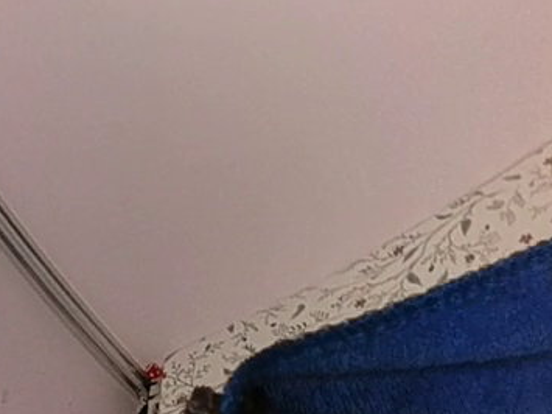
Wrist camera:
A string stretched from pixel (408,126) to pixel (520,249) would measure 20.7cm.
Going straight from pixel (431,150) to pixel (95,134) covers 42.4cm.
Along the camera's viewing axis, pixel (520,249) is 56.1cm out.
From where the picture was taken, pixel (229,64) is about 59.5cm away.
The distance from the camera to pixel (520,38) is 61.4cm.
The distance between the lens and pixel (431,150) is 66.7cm.
